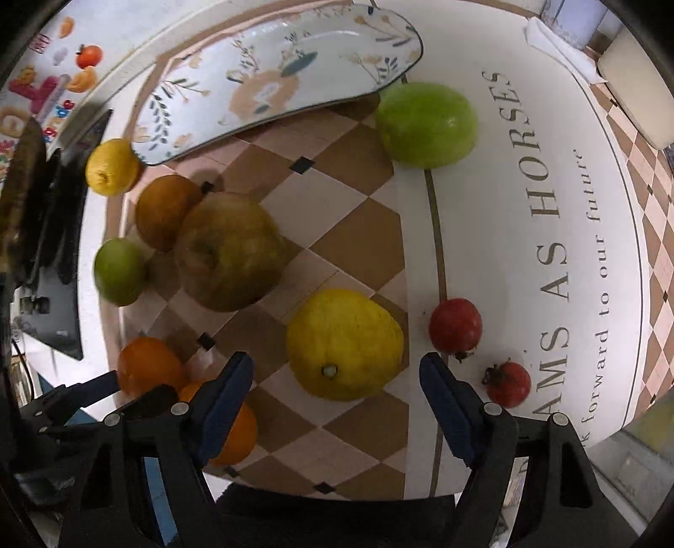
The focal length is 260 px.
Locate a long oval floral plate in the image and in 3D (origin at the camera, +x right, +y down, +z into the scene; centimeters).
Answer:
(270, 80), at (-4.9, -15.3, 14.3)

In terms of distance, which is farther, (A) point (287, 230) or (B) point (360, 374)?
(A) point (287, 230)

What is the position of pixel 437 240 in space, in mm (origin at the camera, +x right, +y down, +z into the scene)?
(56, -25, 133)

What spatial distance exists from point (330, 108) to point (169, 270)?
164mm

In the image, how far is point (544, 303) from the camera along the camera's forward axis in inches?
4.68

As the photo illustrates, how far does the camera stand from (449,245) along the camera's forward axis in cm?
13.2

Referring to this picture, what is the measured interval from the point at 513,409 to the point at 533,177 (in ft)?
0.484

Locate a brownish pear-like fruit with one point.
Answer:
(230, 251)

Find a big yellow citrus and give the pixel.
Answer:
[343,344]

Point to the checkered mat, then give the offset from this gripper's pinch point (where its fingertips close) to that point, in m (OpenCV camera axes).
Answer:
[337,202], offset (0.000, -0.085, 0.014)

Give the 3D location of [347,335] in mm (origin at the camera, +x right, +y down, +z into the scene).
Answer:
(5, 20, 106)

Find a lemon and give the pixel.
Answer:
[112,167]

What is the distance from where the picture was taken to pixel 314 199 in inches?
5.74

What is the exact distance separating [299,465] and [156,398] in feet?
0.343

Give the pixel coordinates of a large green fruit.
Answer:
(426, 124)

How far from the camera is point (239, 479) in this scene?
15.4 centimetres

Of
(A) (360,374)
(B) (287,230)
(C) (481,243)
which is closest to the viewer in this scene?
(A) (360,374)

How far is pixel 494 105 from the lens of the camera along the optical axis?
124 millimetres

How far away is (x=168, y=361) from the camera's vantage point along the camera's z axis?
0.124m

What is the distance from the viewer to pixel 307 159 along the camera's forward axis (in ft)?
0.483

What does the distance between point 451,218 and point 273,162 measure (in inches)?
4.55

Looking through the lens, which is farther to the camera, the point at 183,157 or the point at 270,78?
the point at 183,157

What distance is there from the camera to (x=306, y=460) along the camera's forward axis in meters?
0.145
